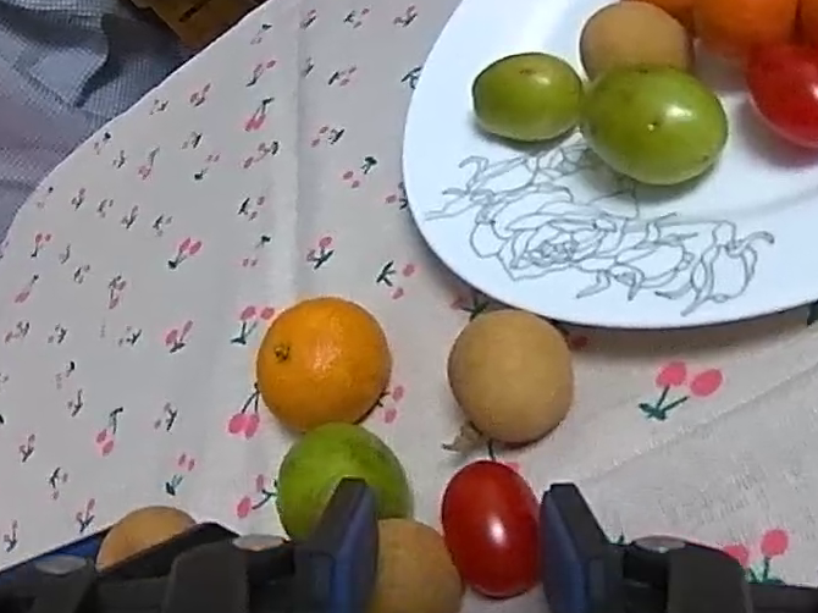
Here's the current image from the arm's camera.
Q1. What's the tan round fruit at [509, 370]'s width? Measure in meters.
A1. Around 0.026 m, I'd say.

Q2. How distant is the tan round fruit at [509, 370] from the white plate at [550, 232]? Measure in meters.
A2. The distance is about 0.042 m.

